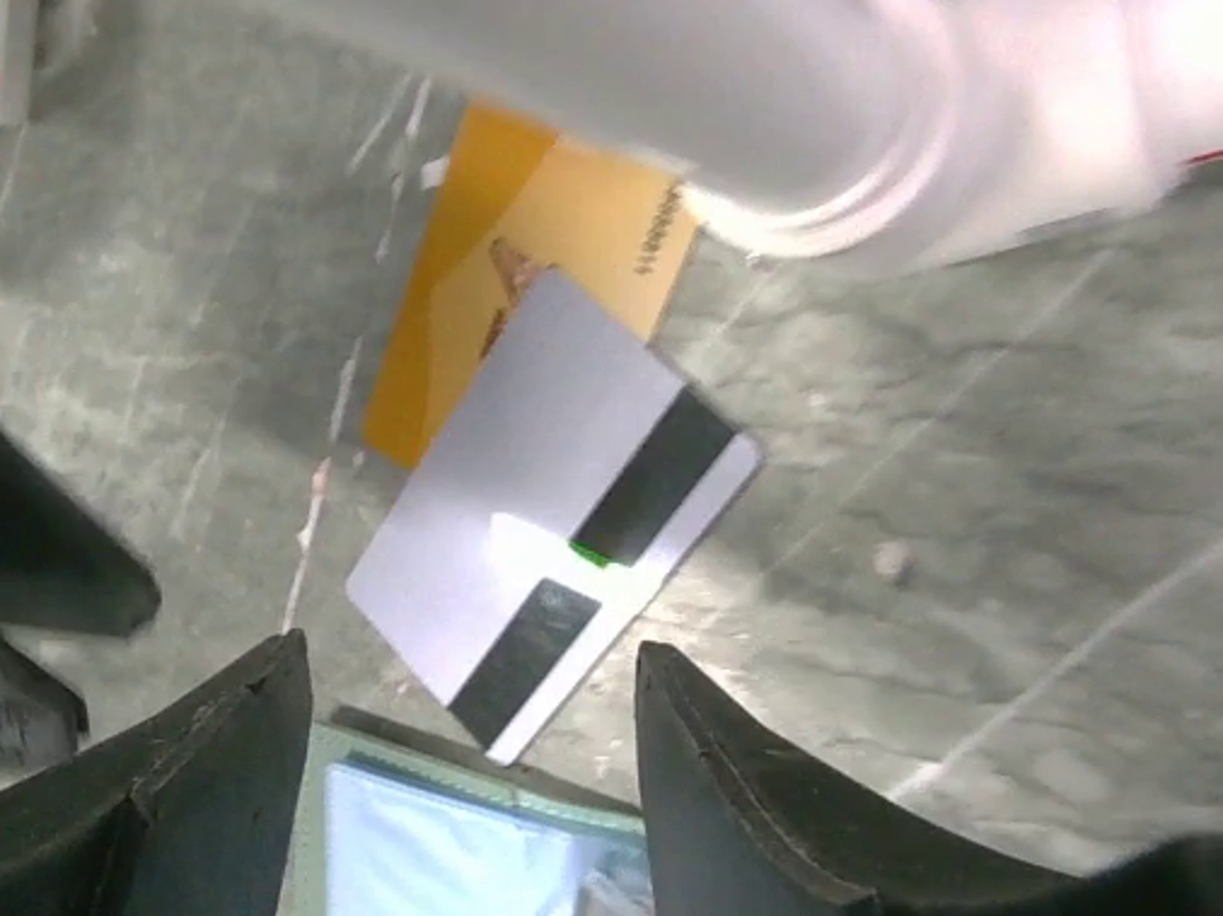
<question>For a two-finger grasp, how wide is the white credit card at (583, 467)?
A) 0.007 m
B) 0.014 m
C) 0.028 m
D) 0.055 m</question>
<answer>D</answer>
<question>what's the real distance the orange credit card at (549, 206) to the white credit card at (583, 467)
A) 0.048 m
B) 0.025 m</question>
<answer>A</answer>
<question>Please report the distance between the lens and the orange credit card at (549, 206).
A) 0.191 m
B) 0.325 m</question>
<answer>A</answer>
